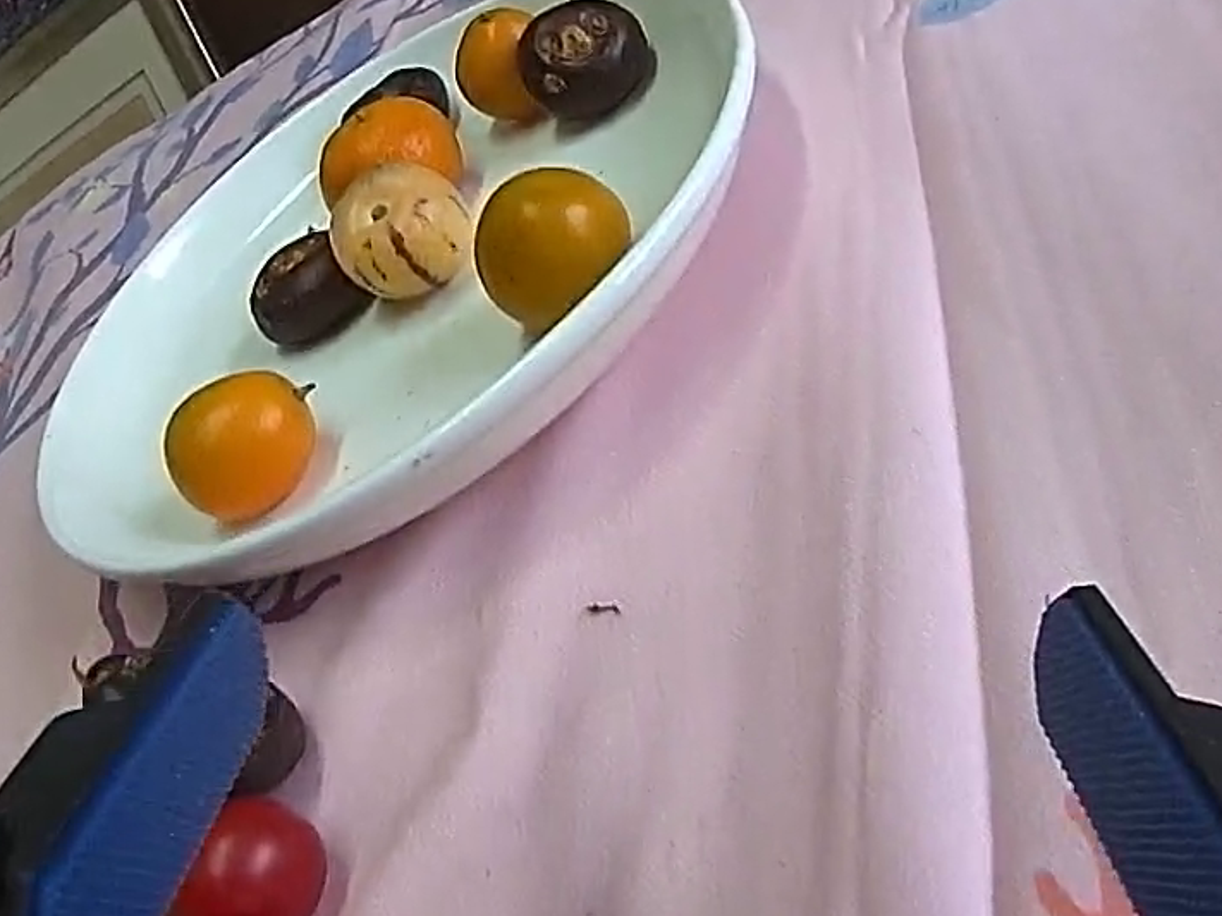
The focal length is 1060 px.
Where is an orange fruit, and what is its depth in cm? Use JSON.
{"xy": [241, 433], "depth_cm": 24.9}
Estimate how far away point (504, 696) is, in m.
0.20
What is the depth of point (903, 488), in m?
0.19
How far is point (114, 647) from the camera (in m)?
0.27
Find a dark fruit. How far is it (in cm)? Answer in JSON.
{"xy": [585, 54], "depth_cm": 32.2}
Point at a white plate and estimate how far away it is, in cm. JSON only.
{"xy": [423, 394], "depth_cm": 27.2}
